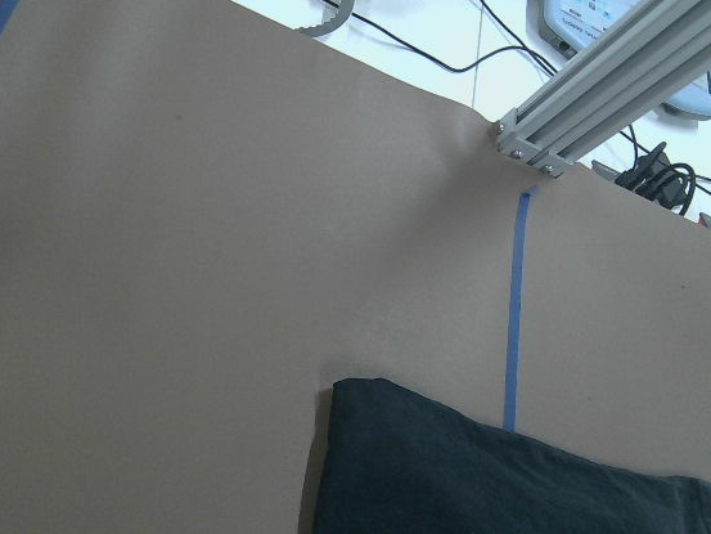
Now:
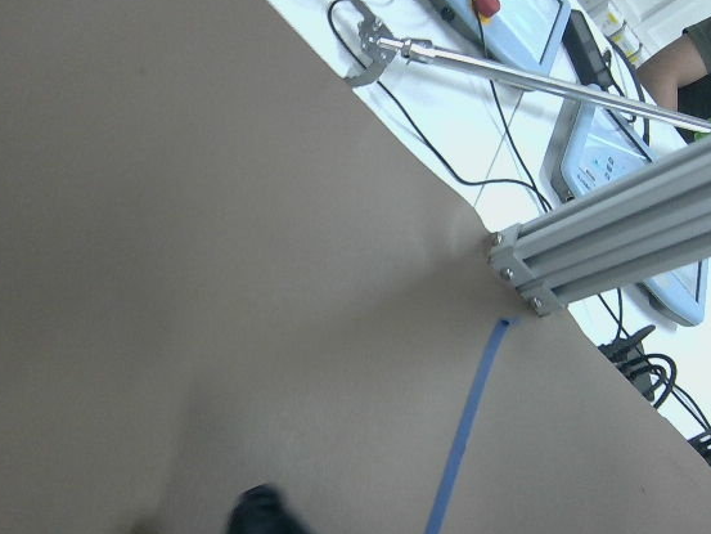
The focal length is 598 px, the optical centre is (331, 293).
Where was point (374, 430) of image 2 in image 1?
[446, 316]
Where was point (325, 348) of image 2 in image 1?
[390, 270]
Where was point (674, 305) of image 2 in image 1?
[688, 106]
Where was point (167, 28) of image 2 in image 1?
[184, 70]
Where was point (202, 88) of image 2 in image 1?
[227, 106]
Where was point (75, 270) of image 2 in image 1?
[201, 282]
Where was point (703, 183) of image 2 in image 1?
[649, 34]
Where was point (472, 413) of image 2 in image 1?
[519, 277]
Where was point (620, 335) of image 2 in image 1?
[640, 154]
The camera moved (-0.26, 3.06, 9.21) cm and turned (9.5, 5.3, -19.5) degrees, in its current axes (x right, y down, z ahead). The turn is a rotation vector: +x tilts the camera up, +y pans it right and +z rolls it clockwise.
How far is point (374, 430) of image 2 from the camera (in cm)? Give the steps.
Same point in image 1: (446, 316)
Lens distortion: small
With the camera's turn undone = (446, 316) rotated by (-9.5, -5.3, 19.5) degrees = (361, 443)
Parallax in x = 361 - 374 = -13 px
Pixels from centre = 361 - 331 = 30 px
Depth = (focal length × move right - pixels from centre × move ahead) / parallax = (598 × (-0.26) - 30 × 9.21) / (-13) = (-155.48 - 276.3) / (-13) = -431.78 / (-13) = 33.2 cm
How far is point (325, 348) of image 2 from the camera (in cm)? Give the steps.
Same point in image 1: (390, 270)
Lens distortion: small
With the camera's turn undone = (390, 270) rotated by (-9.5, -5.3, 19.5) degrees = (323, 379)
Parallax in y = 379 - 348 = 31 px
Pixels from centre = 379 - 293 = 86 px
Depth = (focal length × move down - pixels from centre × move ahead) / parallax = (598 × 3.06 - 86 × 9.21) / 31 = (1829.88 - 792.06) / 31 = 1037.82 / 31 = 33.5 cm
